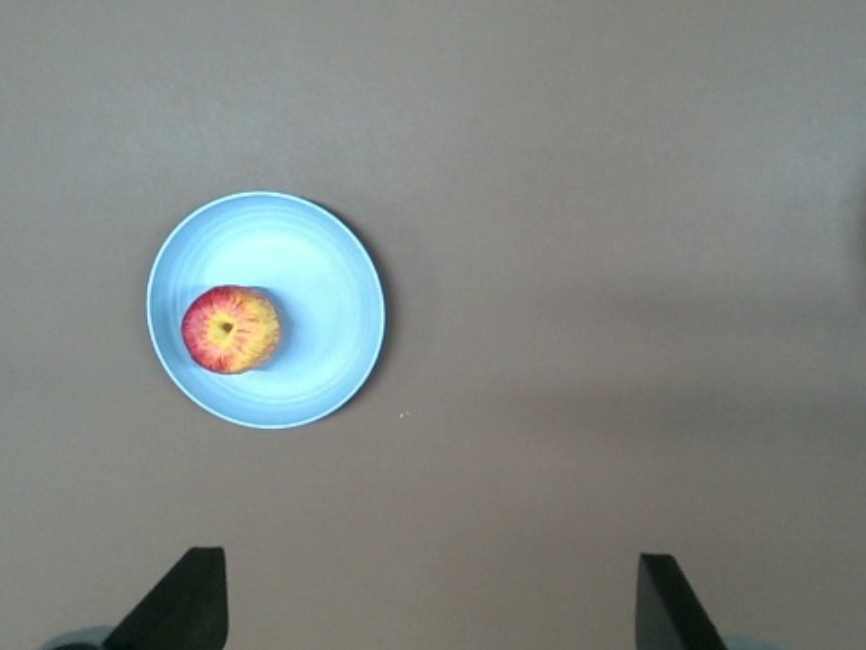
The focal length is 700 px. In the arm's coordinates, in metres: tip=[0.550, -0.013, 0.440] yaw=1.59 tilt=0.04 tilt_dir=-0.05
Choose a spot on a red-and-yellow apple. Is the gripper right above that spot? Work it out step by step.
Red-and-yellow apple: at (229, 326)
Going straight down, the gripper lands at: (467, 337)
Offset right in the image ≈ -0.185 m
Offset up in the image ≈ 0.020 m
Image right, in the arm's axes = (cos(yaw), sin(yaw)) = (cos(1.59), sin(1.59)) = (-0.019, 1.000)
Image up, in the arm's axes = (-sin(yaw), cos(yaw)) = (-1.000, -0.019)
Move = offset right · image right + offset up · image up = -0.185 · (-0.019, 1.000) + 0.020 · (-1.000, -0.019) = (-0.016, -0.185) m
New position = tip + move = (0.550, -0.013) + (-0.016, -0.185) = (0.534, -0.198) m
Distance to move = √((-0.016)² + (-0.185)²) = 0.186 m
Lined up (within 0.02 m)? 0.186 ≥ 0.02, so no
